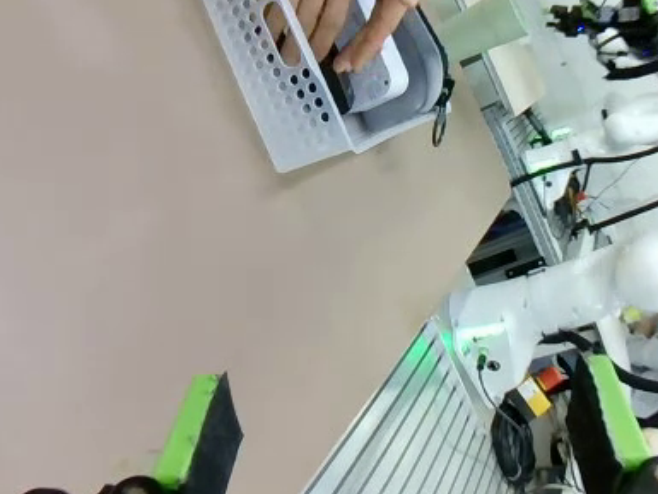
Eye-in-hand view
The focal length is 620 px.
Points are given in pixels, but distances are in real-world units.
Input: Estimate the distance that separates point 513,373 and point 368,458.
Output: 40.2 centimeters.
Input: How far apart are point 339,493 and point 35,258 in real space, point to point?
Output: 48.3 centimeters.
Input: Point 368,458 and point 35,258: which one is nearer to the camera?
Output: Point 35,258.
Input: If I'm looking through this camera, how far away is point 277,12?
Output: 43.4 centimeters.
